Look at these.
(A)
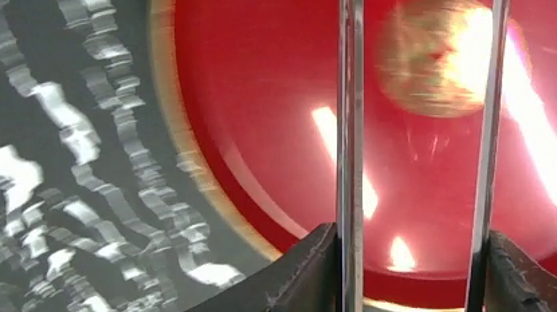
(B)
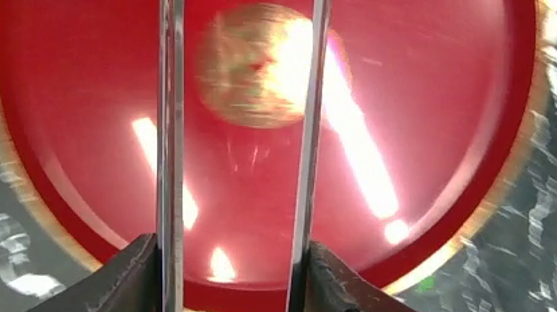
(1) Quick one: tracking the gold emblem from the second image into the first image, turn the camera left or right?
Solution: right
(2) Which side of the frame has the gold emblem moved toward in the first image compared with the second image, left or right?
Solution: right
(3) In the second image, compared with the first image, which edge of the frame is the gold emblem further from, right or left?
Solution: right
